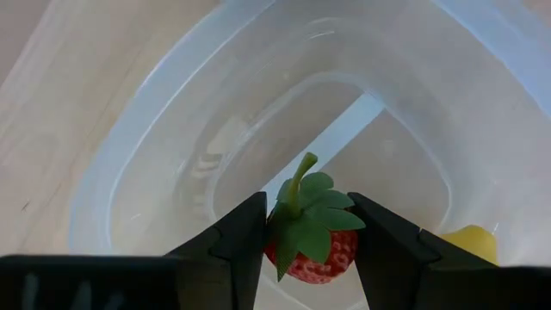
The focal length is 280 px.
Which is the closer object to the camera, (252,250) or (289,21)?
(252,250)

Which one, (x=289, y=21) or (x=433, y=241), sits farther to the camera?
(x=289, y=21)

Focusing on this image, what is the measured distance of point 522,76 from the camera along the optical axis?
13.8cm

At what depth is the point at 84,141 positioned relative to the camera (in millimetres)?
139

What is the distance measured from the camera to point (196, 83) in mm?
137

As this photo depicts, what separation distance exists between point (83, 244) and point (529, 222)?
0.23m

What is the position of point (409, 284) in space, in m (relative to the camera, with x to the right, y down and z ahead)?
(0.029, 0.028, 0.060)

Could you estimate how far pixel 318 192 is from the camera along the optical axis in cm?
9.7

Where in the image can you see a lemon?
(469, 244)

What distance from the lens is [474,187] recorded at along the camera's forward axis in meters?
0.14

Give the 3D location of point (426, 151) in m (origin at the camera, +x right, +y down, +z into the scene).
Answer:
(0.075, -0.003, 0.141)

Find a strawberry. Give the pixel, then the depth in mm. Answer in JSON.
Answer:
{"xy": [307, 241], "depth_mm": 82}

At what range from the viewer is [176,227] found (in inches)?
5.63

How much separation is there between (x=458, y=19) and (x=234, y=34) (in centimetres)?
11.0

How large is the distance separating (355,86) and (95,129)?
0.433ft

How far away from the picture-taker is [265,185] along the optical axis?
14.1cm

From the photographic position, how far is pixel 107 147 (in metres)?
0.14

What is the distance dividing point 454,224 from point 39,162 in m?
0.21
